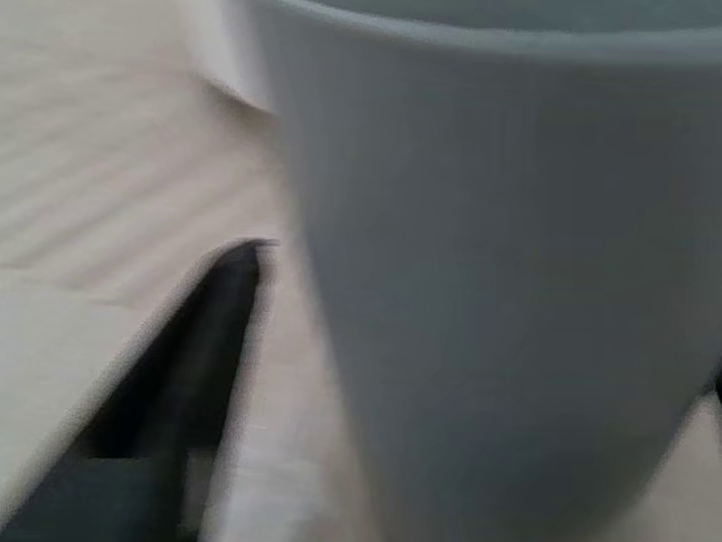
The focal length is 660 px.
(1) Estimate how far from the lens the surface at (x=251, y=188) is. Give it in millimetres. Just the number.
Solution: 263
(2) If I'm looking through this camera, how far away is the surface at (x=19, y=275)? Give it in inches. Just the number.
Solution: 9.0
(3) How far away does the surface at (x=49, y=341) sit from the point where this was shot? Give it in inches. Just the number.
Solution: 7.9
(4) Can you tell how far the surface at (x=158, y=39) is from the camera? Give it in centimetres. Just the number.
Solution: 38.1
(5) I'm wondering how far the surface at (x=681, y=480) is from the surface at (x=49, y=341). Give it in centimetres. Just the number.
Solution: 17.8
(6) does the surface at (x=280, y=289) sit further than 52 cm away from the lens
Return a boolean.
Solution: false
